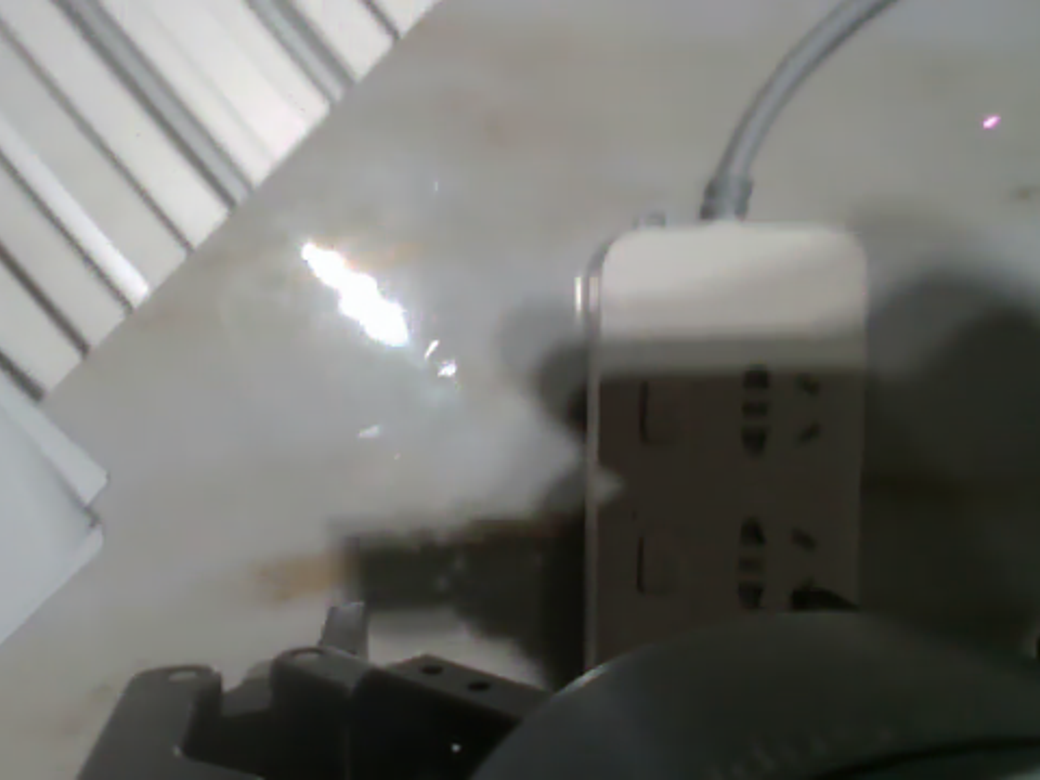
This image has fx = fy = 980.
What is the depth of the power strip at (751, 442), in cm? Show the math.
Actual size ≈ 7.5 cm
Edge pixels: (592, 442), (861, 442)
Size in the image = 861 - 592 = 269 px
Distance from the camera = focal length * actual size / size in the image = 980 * 7.5 / 269 = 27.3 cm
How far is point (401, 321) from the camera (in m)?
0.310
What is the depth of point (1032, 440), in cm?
30.3
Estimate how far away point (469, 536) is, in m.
0.311
